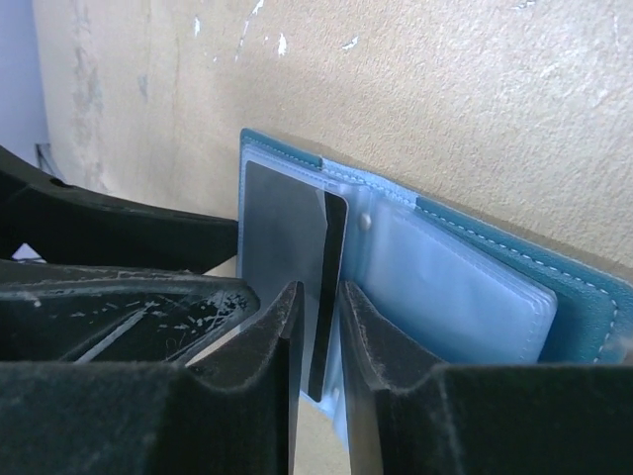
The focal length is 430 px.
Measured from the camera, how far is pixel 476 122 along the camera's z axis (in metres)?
0.107

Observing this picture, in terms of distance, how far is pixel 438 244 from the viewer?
0.375ft

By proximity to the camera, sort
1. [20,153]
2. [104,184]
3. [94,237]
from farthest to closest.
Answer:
1. [20,153]
2. [104,184]
3. [94,237]

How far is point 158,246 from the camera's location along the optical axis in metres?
0.185

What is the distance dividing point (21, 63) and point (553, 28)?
2.115 ft

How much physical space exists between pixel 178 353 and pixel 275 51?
0.383ft

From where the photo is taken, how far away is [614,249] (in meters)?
0.088

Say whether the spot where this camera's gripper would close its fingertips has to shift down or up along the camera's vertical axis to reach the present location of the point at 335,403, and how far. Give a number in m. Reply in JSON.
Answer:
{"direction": "down", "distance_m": 0.048}

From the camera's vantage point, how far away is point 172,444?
0.039m

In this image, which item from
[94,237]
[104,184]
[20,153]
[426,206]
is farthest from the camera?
[20,153]

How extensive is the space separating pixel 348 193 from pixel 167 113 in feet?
0.530

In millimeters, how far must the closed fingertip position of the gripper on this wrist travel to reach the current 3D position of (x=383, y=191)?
41

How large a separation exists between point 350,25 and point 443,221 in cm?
6.8

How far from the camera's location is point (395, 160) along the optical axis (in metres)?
0.130

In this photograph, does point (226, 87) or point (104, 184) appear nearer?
point (226, 87)

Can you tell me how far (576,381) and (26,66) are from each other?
2.251ft

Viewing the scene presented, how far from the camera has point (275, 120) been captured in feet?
0.568

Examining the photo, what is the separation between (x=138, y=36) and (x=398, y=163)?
216 millimetres

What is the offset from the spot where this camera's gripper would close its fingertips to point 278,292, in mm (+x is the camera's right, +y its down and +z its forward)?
(-17, 5, 26)

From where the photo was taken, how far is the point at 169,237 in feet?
0.603

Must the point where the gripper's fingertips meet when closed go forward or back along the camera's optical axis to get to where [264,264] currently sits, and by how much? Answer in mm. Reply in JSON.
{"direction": "forward", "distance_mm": 30}

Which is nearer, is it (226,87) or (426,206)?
(426,206)

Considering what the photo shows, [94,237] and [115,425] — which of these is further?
[94,237]

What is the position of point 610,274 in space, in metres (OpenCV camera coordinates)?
(0.063, 0.008, 0.089)

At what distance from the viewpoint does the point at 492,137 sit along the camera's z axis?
105 millimetres

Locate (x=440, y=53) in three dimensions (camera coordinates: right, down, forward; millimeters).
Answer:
(32, -48, 112)

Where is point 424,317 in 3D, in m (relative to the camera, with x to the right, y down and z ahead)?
(0.031, 0.023, 0.122)
